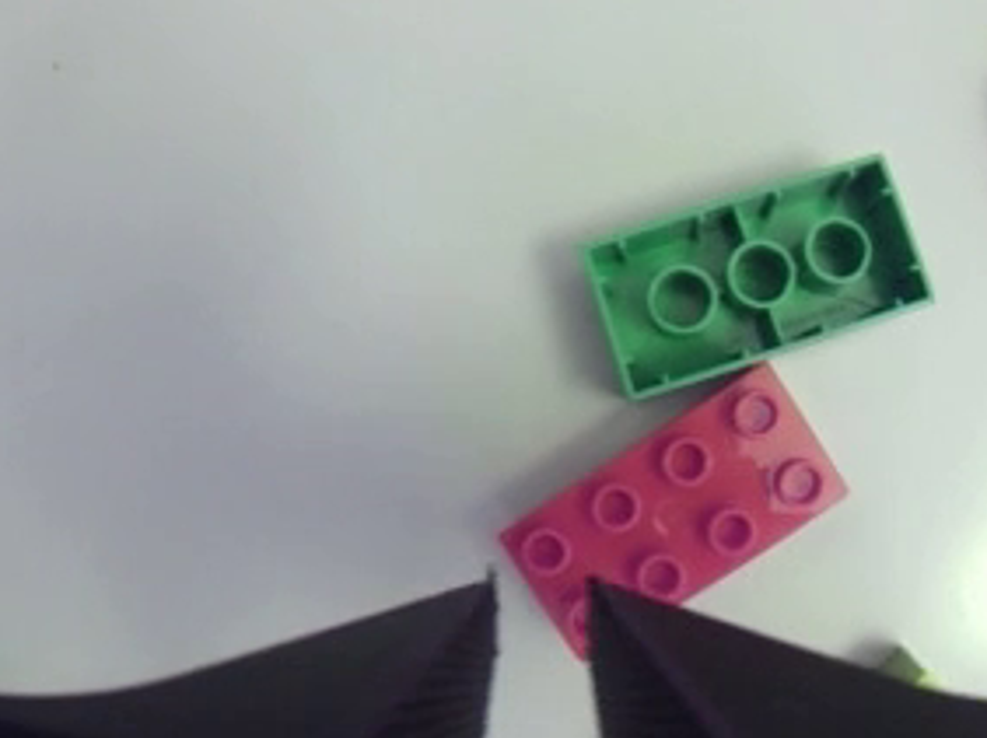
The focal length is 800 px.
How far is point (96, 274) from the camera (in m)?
0.192
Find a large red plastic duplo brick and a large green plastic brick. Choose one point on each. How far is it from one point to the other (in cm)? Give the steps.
Large red plastic duplo brick: at (680, 512), depth: about 15.1 cm
Large green plastic brick: at (761, 271), depth: about 15.2 cm
Difference across the image: about 5.0 cm
Depth difference = 15.2 - 15.1 = 0.1 cm
Straight-line distance = sqrt(difference across the image^2 + depth difference^2) = sqrt(5.0^2 + 0.1^2) = 5.0 cm
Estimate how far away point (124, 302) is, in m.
0.190
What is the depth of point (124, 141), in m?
0.192
